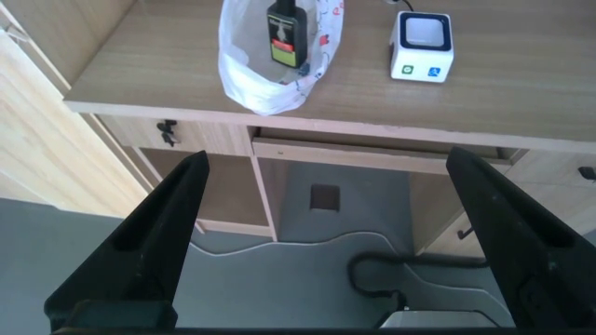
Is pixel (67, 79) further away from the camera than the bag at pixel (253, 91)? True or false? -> True.
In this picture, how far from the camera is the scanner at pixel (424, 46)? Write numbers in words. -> Fifty-one centimetres.
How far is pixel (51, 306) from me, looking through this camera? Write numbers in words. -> Seven centimetres.
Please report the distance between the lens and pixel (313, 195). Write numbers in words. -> One hundred twenty-three centimetres.
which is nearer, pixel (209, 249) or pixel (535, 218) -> Pixel (535, 218).
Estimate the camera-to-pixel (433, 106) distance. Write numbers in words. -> Fifty-two centimetres.
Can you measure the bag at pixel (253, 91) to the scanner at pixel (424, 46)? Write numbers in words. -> Thirty centimetres.
